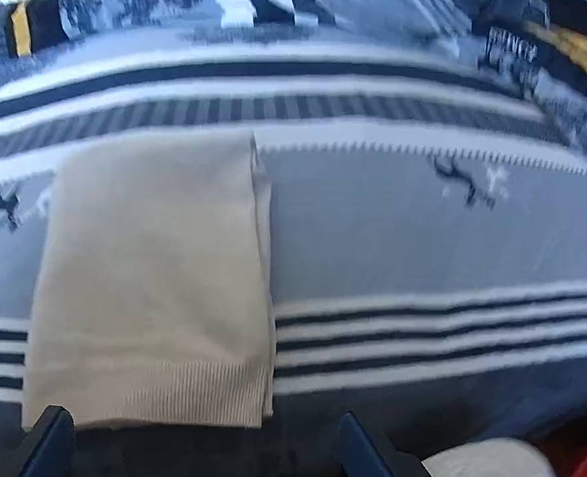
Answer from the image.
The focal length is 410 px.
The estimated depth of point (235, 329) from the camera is 0.33m.
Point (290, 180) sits 0.49m from the camera.
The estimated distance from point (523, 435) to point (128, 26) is 1.15m.
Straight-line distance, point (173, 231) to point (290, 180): 0.16m.
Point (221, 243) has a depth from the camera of 0.39m.
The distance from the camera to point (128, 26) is 0.91m.
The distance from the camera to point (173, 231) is 0.40m.
